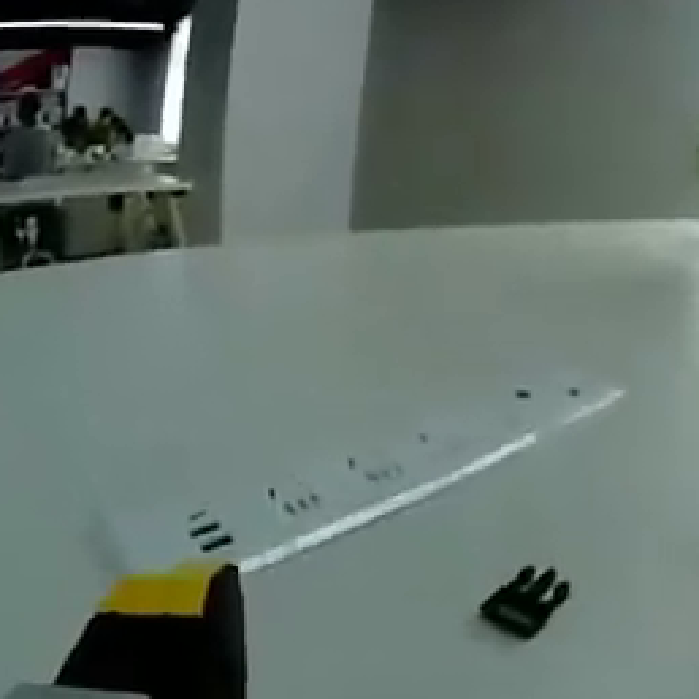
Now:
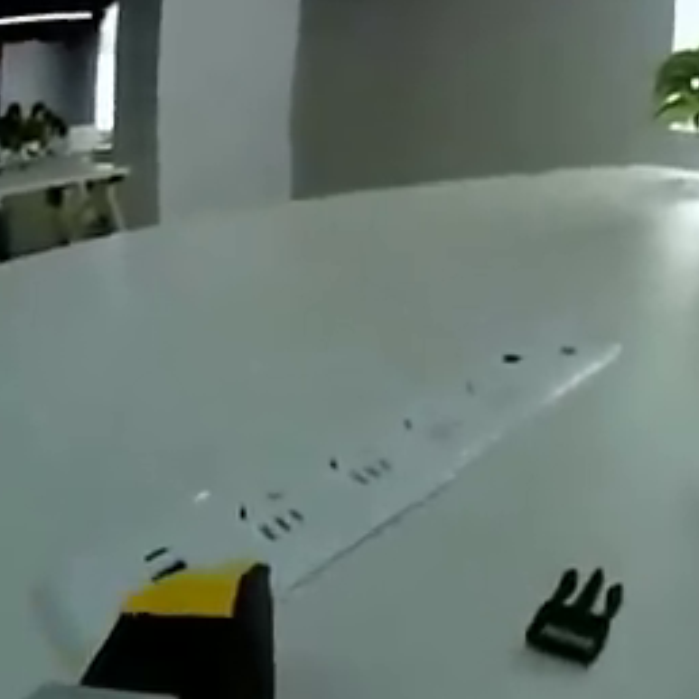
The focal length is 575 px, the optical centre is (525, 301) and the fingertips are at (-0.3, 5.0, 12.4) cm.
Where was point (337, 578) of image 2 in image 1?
[324, 557]
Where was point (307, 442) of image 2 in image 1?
[327, 443]
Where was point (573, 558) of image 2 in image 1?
[536, 558]
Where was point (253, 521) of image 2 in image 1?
[279, 499]
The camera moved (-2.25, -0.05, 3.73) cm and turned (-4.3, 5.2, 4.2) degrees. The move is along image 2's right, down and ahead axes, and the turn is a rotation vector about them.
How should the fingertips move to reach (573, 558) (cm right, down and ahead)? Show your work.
In image 1: (536, 558)
Lens distortion: large, but it mostly cancels out here
Corrected for the turn = (536, 558) rotated by (4.3, -5.2, -4.2) degrees = (501, 508)
Shift in x = 501 − 573 = -72 px
Pixels from centre = 501 − 525 = -24 px
Depth = (focal length × move right − pixels from centre × move ahead) / shift = (575 × (-2.25) − (-24) × 3.73) / (-72) = (-1293.75 − (-89.52)) / (-72) = -1204.23 / (-72) = 16.7 cm
Right of the camera ≈ 1.5 cm
Down from the camera ≈ 8.1 cm
From the fingertips = (right, down, depth) − fingertips = (1.5, 8.1, 16.7) − (-0.3, 5.0, 12.4) = (1.8, 3.1, 4.3) cm
Would the fingertips close on that exact spot? no
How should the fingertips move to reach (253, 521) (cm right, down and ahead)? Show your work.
In image 1: (279, 499)
Lens distortion: large, but it mostly cancels out here
Corrected for the turn = (279, 499) rotated by (4.3, -5.2, -4.2) degrees = (236, 479)
Shift in y = 479 − 521 = -42 px
Pixels from centre = 479 − 301 = 178 px
Depth = (focal length × move down − pixels from centre × move ahead) / shift = (575 × (-0.05) − 178 × 3.73) / (-42) = (-28.75 − 663.94) / (-42) = -692.69 / (-42) = 16.5 cm
Right of the camera ≈ -9.0 cm
Down from the camera ≈ 7.3 cm
From the fingertips = (right, down, depth) − fingertips = (-9.0, 7.3, 16.5) − (-0.3, 5.0, 12.4) = (-8.7, 2.3, 4.1) cm
Would the fingertips close on that exact spot? no
